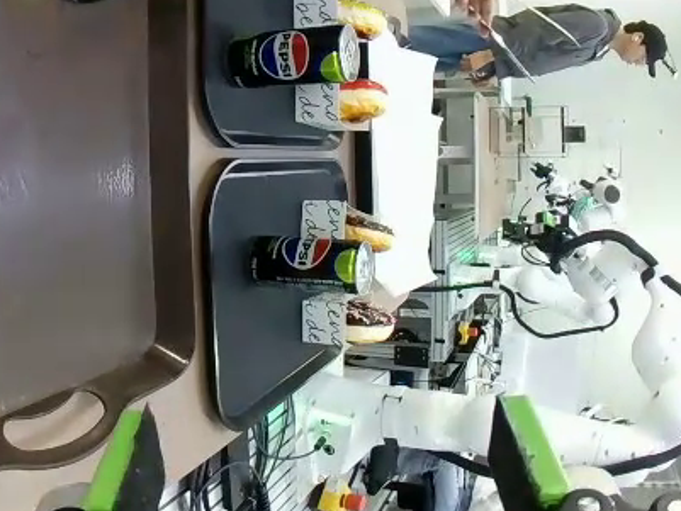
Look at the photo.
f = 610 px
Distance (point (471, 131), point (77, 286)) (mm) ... 2631
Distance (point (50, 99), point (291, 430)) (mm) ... 836
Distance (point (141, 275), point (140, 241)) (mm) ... 26
